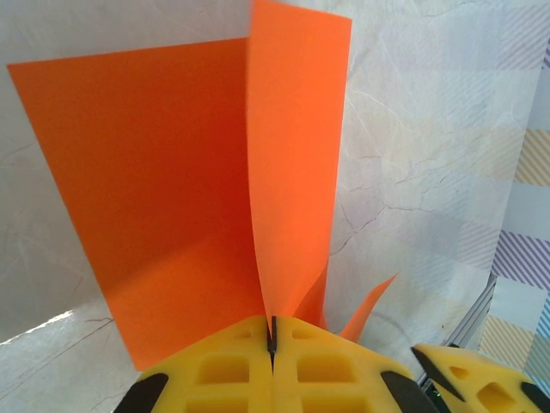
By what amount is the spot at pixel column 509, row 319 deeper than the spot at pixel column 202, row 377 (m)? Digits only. 0.548
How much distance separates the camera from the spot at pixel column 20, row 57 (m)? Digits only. 0.072
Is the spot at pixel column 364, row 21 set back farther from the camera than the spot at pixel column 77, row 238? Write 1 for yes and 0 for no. 1
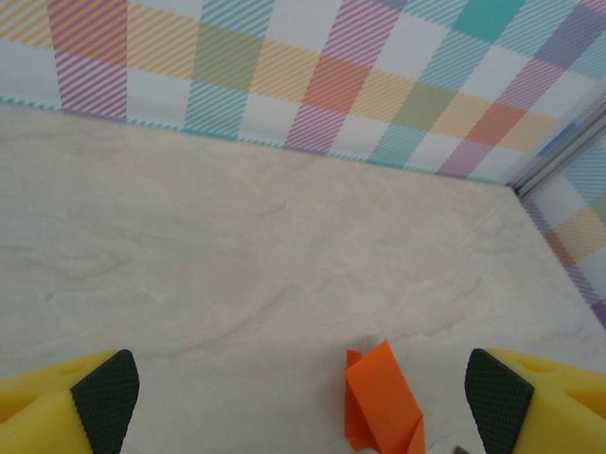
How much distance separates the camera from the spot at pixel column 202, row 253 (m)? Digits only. 0.467
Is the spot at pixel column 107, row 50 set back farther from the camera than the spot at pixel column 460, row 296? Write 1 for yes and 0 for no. 0
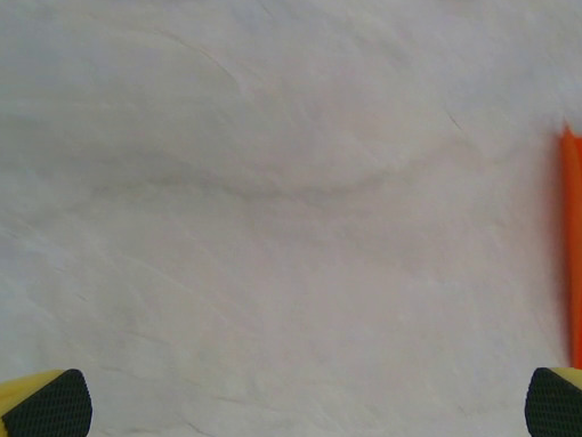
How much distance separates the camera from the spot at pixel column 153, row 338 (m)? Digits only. 0.213
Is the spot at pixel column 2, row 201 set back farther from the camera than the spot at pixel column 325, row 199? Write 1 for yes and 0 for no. 0
